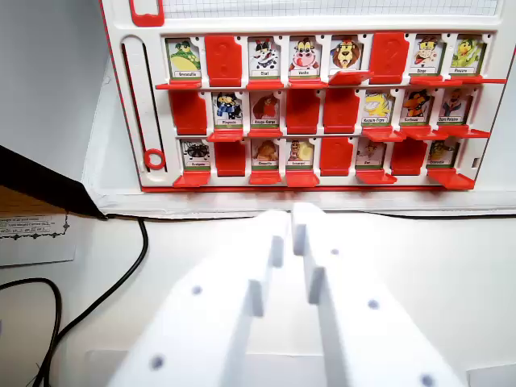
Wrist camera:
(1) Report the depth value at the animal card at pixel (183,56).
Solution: ~22.2 centimeters
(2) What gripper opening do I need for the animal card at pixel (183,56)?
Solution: ~2.5 centimeters
